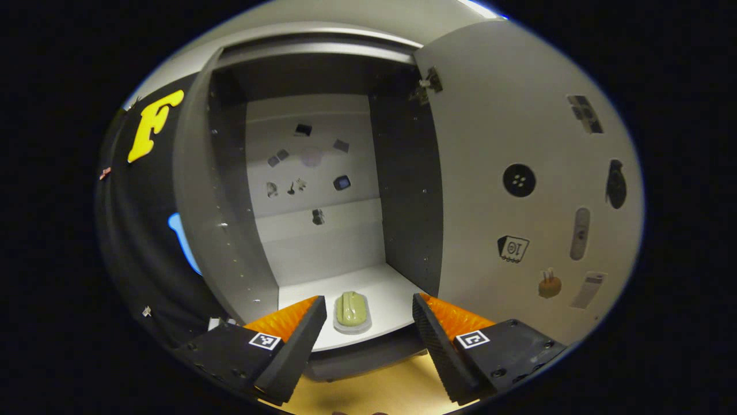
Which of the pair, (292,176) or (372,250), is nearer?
(292,176)

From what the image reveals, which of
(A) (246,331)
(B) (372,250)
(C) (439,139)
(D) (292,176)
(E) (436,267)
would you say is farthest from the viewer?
(B) (372,250)

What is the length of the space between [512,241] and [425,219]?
0.20m

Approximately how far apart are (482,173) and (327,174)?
0.39 metres

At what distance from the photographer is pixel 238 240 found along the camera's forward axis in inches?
10.41

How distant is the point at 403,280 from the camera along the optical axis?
1.545 feet

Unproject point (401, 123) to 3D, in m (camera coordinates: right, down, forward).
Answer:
(0.080, -0.224, 0.369)

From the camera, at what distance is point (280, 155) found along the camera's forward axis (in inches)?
16.84

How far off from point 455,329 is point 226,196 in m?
0.35

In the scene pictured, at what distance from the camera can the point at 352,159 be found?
51.2cm

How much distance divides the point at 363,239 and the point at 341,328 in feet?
1.05

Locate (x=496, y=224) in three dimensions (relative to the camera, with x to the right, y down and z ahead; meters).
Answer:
(0.179, 0.021, 0.206)

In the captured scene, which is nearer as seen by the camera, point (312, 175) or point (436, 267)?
point (436, 267)

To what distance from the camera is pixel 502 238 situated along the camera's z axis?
198 mm

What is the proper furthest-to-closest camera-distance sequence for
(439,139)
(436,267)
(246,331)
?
(436,267), (439,139), (246,331)

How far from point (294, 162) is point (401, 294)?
1.544 feet

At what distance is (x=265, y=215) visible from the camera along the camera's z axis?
436 mm

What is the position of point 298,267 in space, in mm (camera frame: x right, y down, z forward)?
(-200, 189, 496)

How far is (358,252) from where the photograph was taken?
569 millimetres

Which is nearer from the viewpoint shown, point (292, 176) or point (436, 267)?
point (436, 267)

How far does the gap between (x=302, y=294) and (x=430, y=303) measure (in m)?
0.44

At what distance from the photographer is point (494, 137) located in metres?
0.18

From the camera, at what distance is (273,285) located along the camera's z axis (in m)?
0.42
